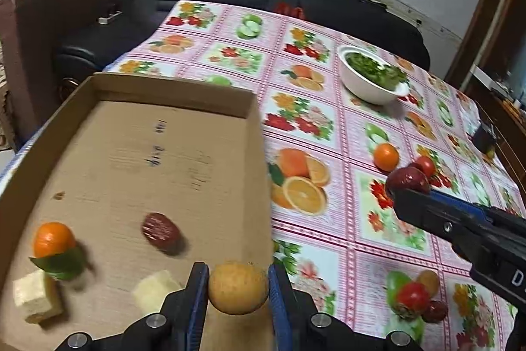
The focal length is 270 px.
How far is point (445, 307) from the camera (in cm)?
18.0
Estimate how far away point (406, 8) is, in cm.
110.3
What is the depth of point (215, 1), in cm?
116.1
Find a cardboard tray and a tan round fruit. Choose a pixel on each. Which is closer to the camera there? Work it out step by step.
Cardboard tray: pixel (255, 160), depth ≈ 24.0 cm
Tan round fruit: pixel (238, 293), depth ≈ 10.8 cm
Depths: 10.8 < 24.0
Closer to the camera: tan round fruit
